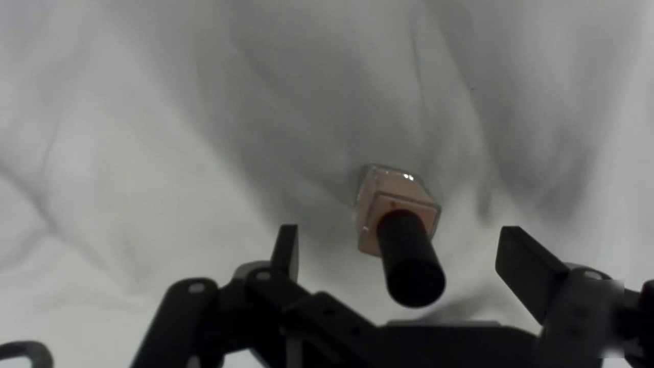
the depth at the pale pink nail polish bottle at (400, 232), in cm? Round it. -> around 13cm
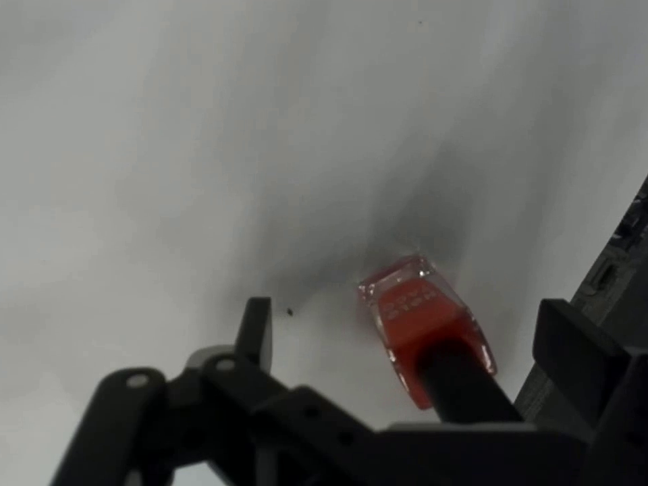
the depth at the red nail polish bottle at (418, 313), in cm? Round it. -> around 16cm
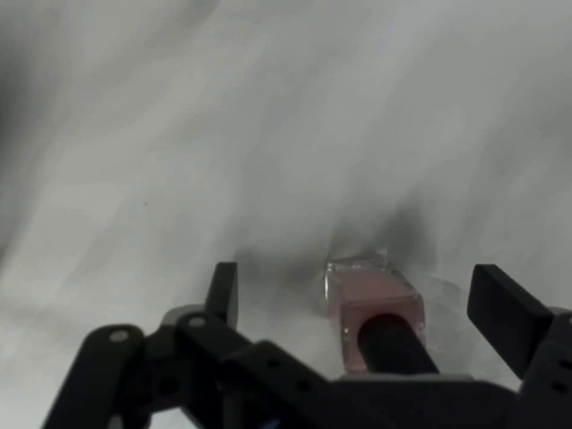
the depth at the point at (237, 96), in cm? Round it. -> around 17cm
